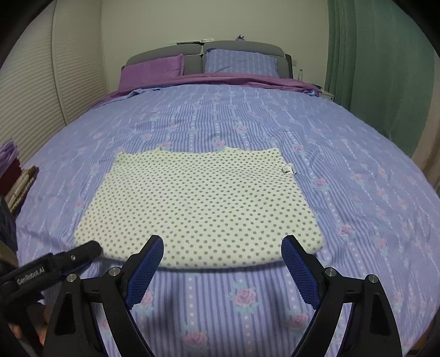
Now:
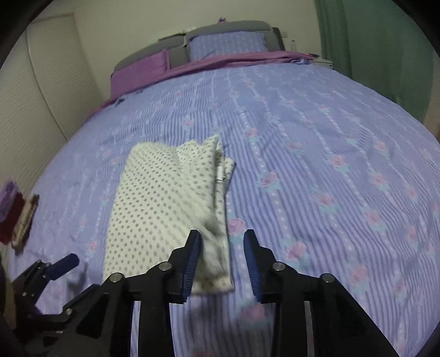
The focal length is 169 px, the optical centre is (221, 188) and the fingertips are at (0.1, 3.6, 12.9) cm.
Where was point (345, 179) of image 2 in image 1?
[363, 190]
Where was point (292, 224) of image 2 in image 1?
[340, 212]
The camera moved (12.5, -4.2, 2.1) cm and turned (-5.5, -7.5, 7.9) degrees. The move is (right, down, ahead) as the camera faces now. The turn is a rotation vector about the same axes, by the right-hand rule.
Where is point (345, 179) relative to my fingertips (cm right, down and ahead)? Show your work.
Match in image 1: (363, 190)
Lens distortion: too large to triangulate
Estimated depth ~ 15.8 cm
Right of the camera ~ 14.4 cm
Down from the camera ~ -1.1 cm
From the fingertips = (right, down, depth) - fingertips = (14.4, -1.1, 15.8) - (0.1, 3.6, 12.9) = (14.3, -4.7, 2.9) cm
Between the fingers? no
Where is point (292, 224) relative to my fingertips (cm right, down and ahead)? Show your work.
Match in image 1: (340, 212)
Lens distortion: too large to triangulate
Estimated depth ~ 14.8 cm
Right of the camera ~ 6.7 cm
Down from the camera ~ 3.4 cm
From the fingertips = (right, down, depth) - fingertips = (6.7, 3.4, 14.8) - (0.1, 3.6, 12.9) = (6.6, -0.2, 1.9) cm
Between the fingers? no
